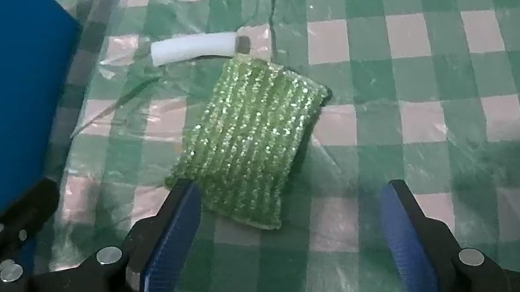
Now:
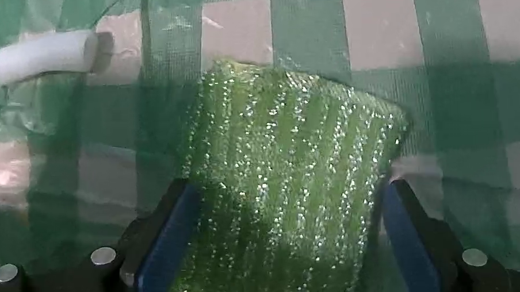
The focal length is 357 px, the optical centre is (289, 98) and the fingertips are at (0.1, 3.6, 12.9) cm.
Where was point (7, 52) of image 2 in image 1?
[168, 42]
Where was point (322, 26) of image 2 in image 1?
[375, 36]
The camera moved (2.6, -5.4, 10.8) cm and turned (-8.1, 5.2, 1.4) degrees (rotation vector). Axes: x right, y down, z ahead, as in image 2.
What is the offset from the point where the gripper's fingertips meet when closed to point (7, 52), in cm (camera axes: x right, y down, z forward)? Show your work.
Same point in image 1: (168, 42)
Lens distortion: too large to triangulate
Depth ≈ 13.8 cm
Right of the camera ≈ -14.3 cm
Down from the camera ≈ -2.3 cm
Offset = (right, down, depth) − fingertips = (-14.3, -2.3, 13.8) − (0.1, 3.6, 12.9) = (-14.4, -5.9, 0.9) cm
Between the fingers? no
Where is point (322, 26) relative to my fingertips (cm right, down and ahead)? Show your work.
Same point in image 1: (375, 36)
Lens distortion: too large to triangulate
Depth ≈ 14.0 cm
Right of the camera = (x − centre x) × depth / focal length = (322 − 289) × 14.0 / 357 = 1.3 cm
Down from the camera = (y − centre y) × depth / focal length = (26 − 98) × 14.0 / 357 = -2.8 cm
Offset = (right, down, depth) − fingertips = (1.3, -2.8, 14.0) − (0.1, 3.6, 12.9) = (1.2, -6.4, 1.1) cm
Between the fingers? no
